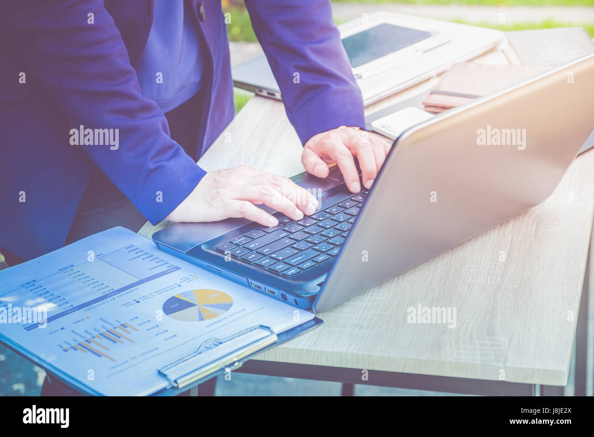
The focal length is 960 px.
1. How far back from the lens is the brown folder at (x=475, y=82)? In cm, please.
142.2 cm, roughly.
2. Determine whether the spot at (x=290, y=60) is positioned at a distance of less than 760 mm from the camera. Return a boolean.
false
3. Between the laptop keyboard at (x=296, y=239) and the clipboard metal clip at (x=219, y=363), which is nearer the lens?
The clipboard metal clip is the nearer one.
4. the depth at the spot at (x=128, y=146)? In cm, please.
I'd say 113.1 cm.
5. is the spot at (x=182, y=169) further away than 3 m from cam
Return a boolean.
false
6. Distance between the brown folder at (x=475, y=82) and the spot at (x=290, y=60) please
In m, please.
roughly 0.278 m
